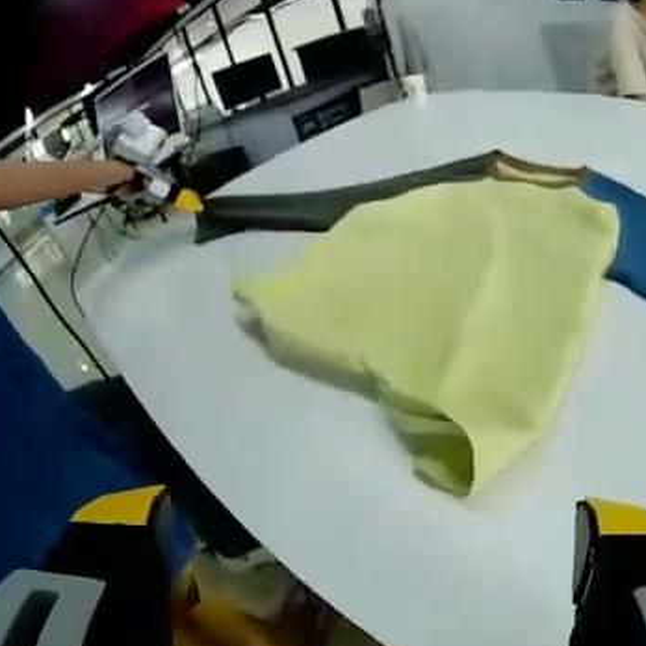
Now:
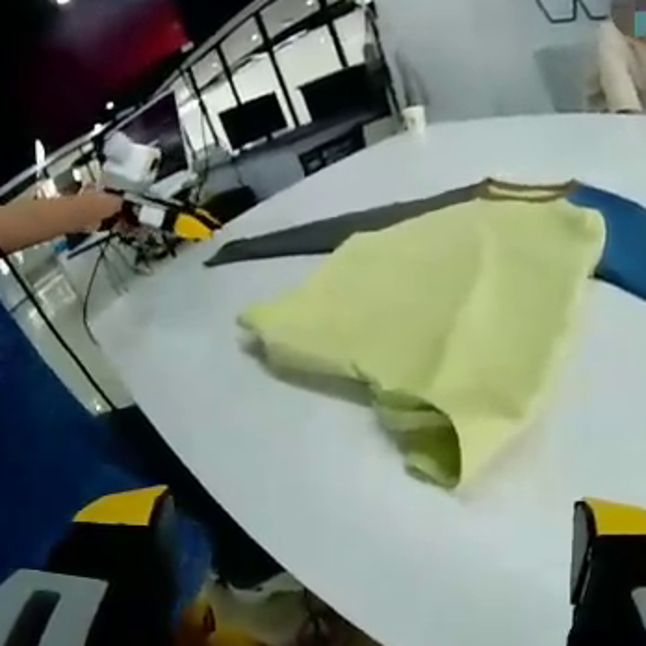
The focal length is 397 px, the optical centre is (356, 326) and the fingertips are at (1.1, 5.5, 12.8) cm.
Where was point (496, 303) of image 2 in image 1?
[508, 296]
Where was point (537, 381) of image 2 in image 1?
[549, 389]
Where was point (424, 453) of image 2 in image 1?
[434, 458]
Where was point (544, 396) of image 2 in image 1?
[556, 404]
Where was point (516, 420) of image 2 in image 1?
[529, 432]
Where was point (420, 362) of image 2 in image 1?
[429, 357]
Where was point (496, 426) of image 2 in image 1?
[509, 437]
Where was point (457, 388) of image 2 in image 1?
[469, 394]
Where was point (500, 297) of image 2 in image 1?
[512, 291]
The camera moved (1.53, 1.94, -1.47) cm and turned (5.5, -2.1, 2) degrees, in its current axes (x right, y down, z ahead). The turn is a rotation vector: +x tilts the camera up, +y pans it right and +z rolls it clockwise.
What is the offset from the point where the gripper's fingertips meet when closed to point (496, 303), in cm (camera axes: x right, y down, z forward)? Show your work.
Same point in image 1: (508, 296)
Lens distortion: small
Without the rotation = (508, 296) rotated by (-5.5, 2.1, -2) degrees = (524, 328)
Shift in x = 524 - 496 = 28 px
Pixels from centre = 524 - 356 = 168 px
Depth = (focal length * move right - pixels from centre * move ahead) / shift = (397 * 1.53 - 168 * (-1.47)) / 28 = (607.41 - (-246.96)) / 28 = 854.37 / 28 = 30.5 cm
Right of the camera: about 11.2 cm
Down from the camera: about -1.8 cm
From the fingertips = (right, down, depth) - fingertips = (11.2, -1.8, 30.5) - (1.1, 5.5, 12.8) = (10.1, -7.3, 17.7) cm
Between the fingers? no
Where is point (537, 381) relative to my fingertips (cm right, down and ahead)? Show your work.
Same point in image 1: (549, 389)
Lens distortion: large, but it has little effect on this depth
Without the rotation = (549, 389) rotated by (-5.5, 2.1, -2) degrees = (574, 423)
Shift in y = 423 - 381 = 42 px
Pixels from centre = 423 - 326 = 97 px
Depth = (focal length * move down - pixels from centre * move ahead) / shift = (397 * 1.94 - 97 * (-1.47)) / 42 = (770.18 - (-142.59)) / 42 = 912.77 / 42 = 21.7 cm
Right of the camera: about 10.7 cm
Down from the camera: about 3.3 cm
From the fingertips = (right, down, depth) - fingertips = (10.7, 3.3, 21.7) - (1.1, 5.5, 12.8) = (9.6, -2.2, 8.9) cm
Between the fingers? no
